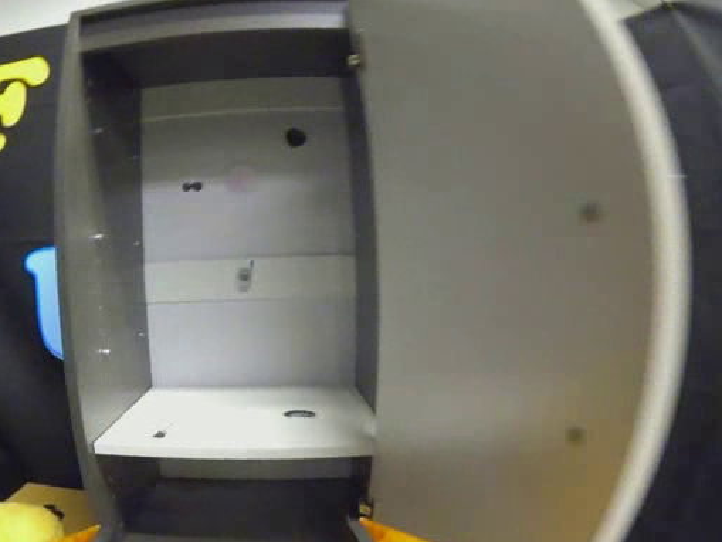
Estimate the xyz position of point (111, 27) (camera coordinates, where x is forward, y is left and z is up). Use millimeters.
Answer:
(451, 285, 376)

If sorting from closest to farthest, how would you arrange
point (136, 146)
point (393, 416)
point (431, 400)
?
point (431, 400) → point (393, 416) → point (136, 146)

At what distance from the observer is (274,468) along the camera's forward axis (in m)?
0.711

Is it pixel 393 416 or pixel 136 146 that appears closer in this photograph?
pixel 393 416

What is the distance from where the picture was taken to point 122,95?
1.996ft

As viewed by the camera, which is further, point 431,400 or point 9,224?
point 9,224

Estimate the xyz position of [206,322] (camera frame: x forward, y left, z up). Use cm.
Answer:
(70.5, 25.0, -9.5)

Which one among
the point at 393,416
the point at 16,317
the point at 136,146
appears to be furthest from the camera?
the point at 16,317

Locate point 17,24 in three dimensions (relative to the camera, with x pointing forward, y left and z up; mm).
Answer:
(836, 857, 853)

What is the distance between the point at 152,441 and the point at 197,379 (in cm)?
25.3

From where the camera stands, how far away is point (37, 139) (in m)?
0.806

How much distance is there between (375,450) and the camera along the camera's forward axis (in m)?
0.466

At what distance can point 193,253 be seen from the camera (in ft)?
2.324

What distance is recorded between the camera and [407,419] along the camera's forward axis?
407mm

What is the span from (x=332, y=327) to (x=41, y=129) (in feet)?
2.688

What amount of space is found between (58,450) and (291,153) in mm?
875

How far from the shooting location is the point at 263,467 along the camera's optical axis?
2.322 ft

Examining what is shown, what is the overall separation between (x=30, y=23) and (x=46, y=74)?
28.3 centimetres

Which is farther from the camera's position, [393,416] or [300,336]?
[300,336]

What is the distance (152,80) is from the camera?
667 mm

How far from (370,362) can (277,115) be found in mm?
492

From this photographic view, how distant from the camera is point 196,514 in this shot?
558mm

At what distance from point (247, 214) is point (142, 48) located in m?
0.347
